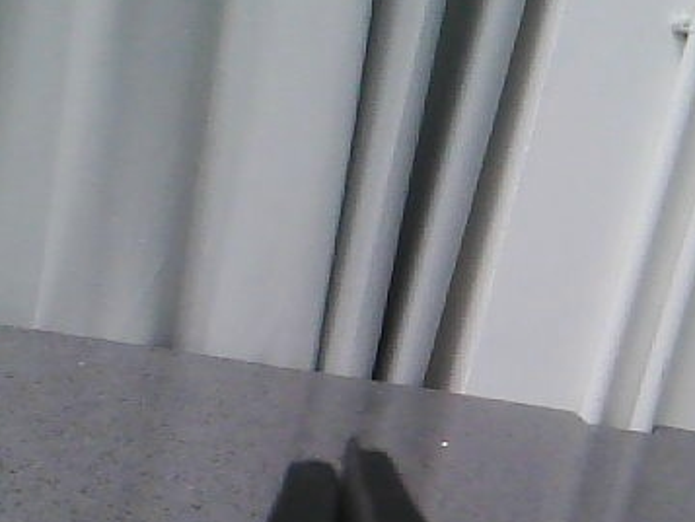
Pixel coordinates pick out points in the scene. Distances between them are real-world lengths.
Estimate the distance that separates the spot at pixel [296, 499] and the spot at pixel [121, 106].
0.681 m.
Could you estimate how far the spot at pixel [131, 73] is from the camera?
0.740 m.
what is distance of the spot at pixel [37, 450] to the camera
0.567 m.
